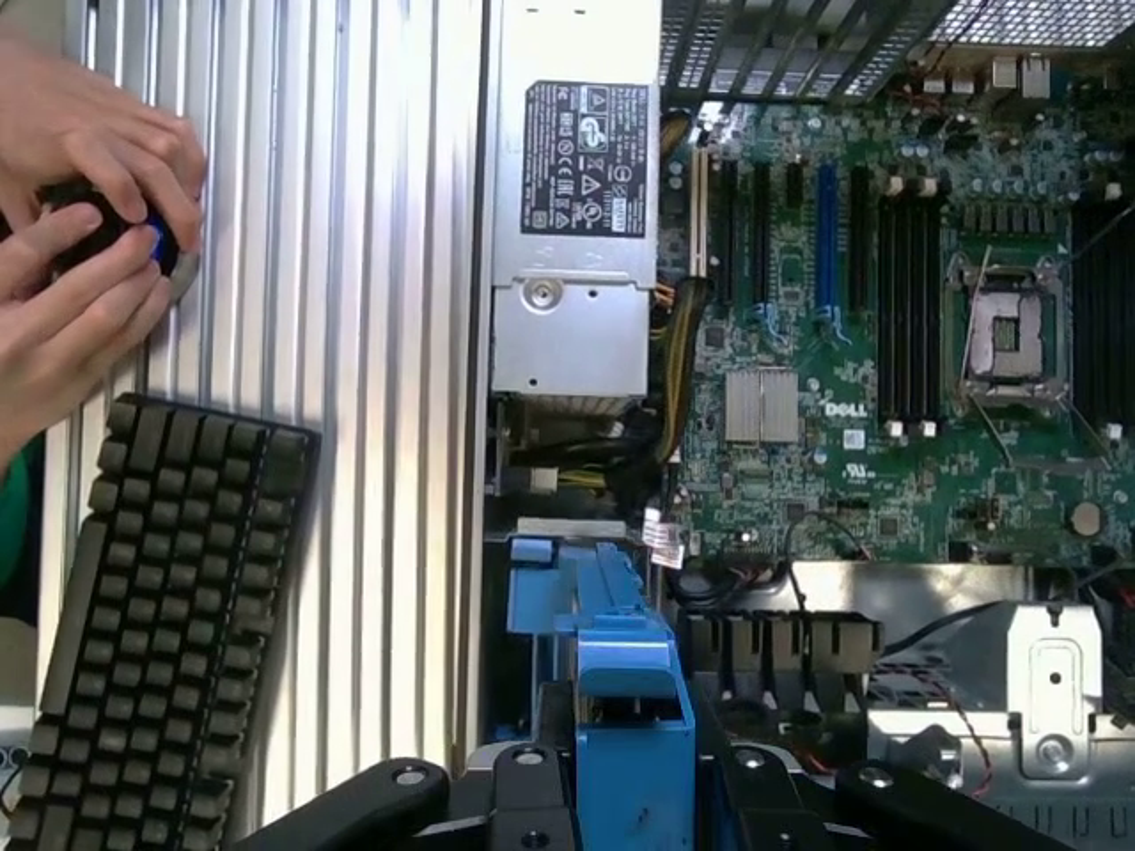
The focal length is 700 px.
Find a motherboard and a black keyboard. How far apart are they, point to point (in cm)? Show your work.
Motherboard: pixel (915, 353), depth ≈ 42.3 cm
Black keyboard: pixel (187, 545), depth ≈ 40.1 cm
Offset in the image plane ≈ 44.7 cm
Depth offset = 42.3 − 40.1 = 2.2 cm
Straight-line distance = √(offset in the image plane² + depth offset²) = √(44.7² + 2.2²) = 44.8 cm
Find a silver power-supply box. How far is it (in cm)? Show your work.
Pixel: (573, 110)
Edge pixels: (488, 204), (656, 207)
Apparent size = √((656 − 488)² + (207 − 204)²) = 168 px
Actual size ≈ 6.7 cm
Depth = focal length × actual size / apparent size = 700 × 6.7 / 168 = 27.9 cm
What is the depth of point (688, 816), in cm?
10.3
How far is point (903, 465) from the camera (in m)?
0.423
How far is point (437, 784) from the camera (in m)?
0.090
